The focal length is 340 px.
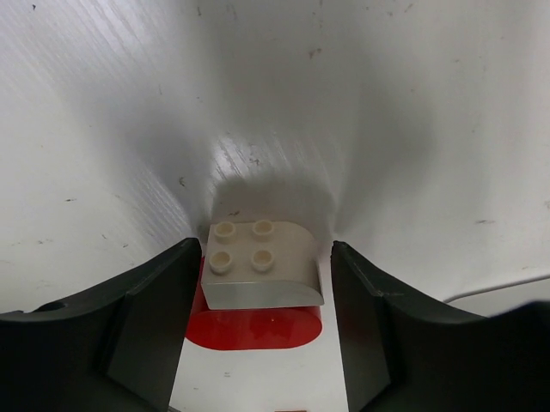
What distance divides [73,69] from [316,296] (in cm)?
11.3

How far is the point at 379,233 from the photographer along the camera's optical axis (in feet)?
0.505

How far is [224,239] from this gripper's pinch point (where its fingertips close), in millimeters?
20

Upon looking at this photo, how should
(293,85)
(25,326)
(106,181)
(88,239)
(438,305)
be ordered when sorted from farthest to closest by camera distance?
(88,239)
(106,181)
(293,85)
(438,305)
(25,326)

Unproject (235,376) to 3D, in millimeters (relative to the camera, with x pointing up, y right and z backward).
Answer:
(-131, -31, -262)

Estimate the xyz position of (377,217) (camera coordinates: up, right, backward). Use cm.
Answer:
(-0.4, 4.5, -14.7)

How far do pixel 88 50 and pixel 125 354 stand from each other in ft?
0.285

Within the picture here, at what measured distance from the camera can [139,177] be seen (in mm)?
131

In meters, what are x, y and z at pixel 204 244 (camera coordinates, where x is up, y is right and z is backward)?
(-0.016, -0.033, -0.157)

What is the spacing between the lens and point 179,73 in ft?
0.342

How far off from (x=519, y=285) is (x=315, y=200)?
0.429 ft

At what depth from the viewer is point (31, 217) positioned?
0.476 ft

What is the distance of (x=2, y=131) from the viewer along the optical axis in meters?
0.117

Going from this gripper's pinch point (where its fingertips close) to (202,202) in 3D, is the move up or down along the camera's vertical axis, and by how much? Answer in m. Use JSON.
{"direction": "up", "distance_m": 0.020}

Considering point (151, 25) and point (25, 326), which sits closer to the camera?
point (25, 326)

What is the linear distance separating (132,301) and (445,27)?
11.5 centimetres

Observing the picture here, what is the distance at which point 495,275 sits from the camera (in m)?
0.177

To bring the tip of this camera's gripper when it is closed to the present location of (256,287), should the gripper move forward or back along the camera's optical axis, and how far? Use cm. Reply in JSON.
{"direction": "back", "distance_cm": 2.4}

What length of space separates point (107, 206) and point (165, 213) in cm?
2.4

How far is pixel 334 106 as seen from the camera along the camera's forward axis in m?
0.112

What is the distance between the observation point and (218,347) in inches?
6.18

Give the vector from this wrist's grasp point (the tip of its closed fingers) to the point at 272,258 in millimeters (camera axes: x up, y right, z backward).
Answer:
(-2, 5, 24)

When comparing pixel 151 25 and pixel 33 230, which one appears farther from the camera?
pixel 33 230

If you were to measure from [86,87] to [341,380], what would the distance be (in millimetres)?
267

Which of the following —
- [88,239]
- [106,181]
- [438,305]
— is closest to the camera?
[438,305]

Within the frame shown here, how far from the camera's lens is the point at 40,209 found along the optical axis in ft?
0.465
